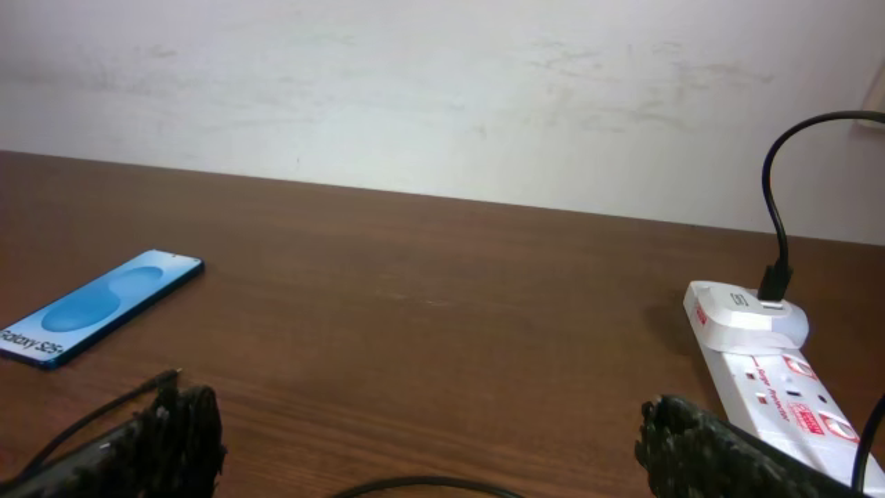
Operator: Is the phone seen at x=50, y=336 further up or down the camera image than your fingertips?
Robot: Up.
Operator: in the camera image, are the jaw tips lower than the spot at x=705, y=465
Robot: No.
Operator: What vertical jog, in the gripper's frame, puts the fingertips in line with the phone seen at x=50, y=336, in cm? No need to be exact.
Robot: 14 cm down.
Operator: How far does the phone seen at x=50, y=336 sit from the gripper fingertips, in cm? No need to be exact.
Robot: 40 cm.
